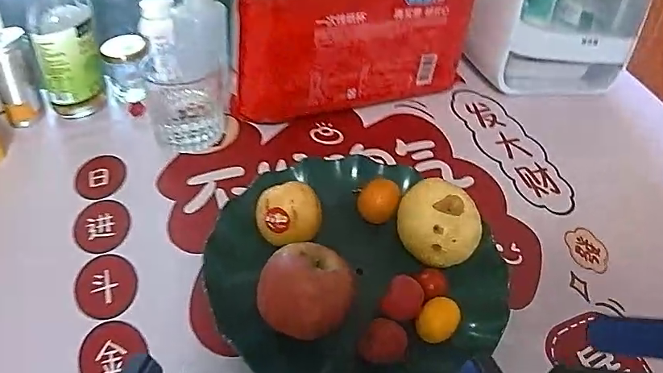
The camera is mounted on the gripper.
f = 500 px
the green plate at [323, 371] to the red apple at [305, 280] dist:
3 inches
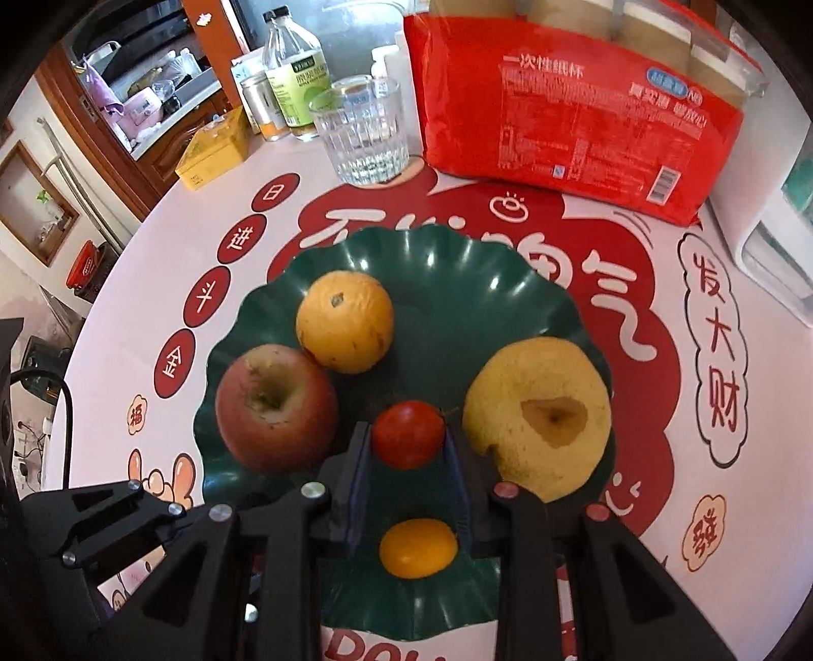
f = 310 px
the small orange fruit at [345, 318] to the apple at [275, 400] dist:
2 inches
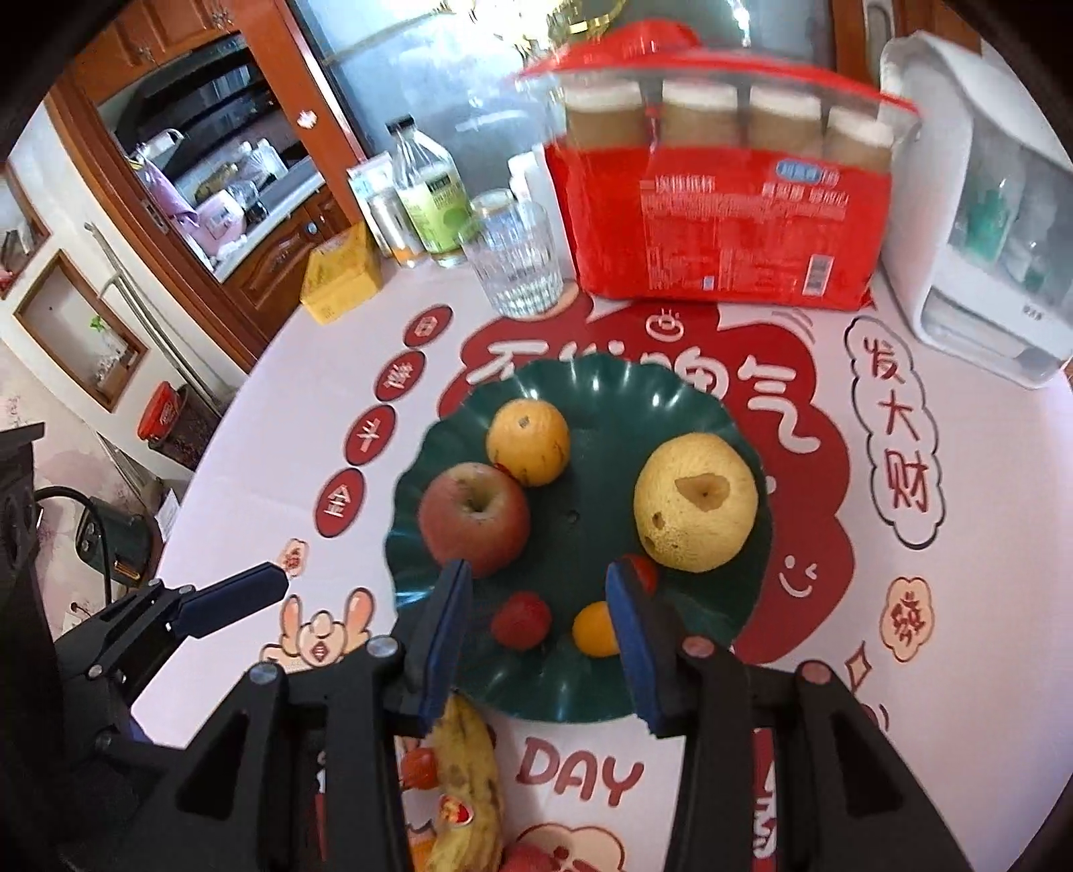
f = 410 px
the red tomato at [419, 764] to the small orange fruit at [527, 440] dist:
8 inches
